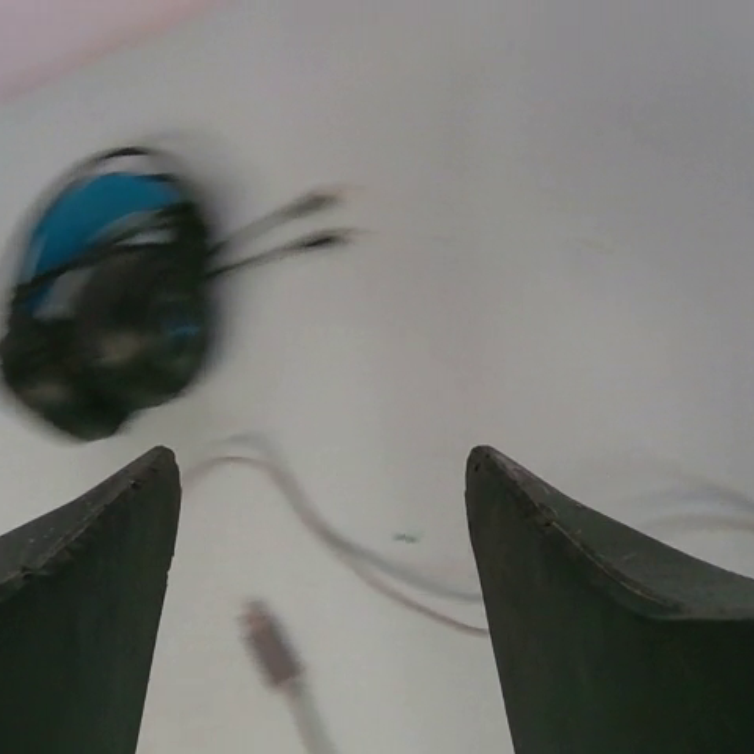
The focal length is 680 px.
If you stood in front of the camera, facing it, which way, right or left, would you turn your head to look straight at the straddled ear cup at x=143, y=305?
right

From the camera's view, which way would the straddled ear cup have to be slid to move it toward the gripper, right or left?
right

